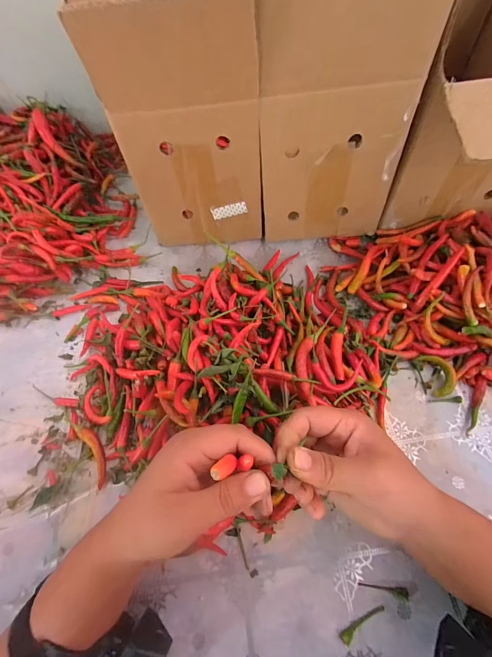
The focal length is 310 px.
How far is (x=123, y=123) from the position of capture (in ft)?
0.998

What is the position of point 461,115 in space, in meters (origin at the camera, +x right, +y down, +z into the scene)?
(0.180, -0.177, 0.276)

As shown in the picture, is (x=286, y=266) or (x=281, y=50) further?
(x=286, y=266)

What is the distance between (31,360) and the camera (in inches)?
14.04

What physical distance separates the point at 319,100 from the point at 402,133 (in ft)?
0.292

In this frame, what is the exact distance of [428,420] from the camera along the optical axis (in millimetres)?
320

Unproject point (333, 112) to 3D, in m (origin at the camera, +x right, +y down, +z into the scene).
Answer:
(0.080, -0.199, 0.299)

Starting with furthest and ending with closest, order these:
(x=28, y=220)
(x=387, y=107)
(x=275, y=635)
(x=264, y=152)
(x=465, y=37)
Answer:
(x=465, y=37)
(x=28, y=220)
(x=264, y=152)
(x=387, y=107)
(x=275, y=635)

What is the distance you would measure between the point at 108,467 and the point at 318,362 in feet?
0.774

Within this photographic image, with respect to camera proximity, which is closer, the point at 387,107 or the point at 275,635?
the point at 275,635

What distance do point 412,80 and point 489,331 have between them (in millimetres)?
243

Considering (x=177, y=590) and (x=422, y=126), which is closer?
(x=177, y=590)

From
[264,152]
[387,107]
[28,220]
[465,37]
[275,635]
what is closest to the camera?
[275,635]

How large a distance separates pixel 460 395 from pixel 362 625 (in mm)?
234

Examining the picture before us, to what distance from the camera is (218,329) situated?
31.7cm

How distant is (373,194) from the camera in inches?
14.67

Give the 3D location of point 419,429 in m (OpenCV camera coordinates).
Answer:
(0.176, 0.104, 0.315)

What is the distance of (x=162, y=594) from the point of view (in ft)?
0.807

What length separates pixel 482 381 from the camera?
33.1cm

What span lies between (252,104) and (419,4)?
132 millimetres

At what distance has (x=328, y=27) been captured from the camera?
0.241 m

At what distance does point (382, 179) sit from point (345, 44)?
13.7 centimetres

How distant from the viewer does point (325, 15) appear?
234 mm
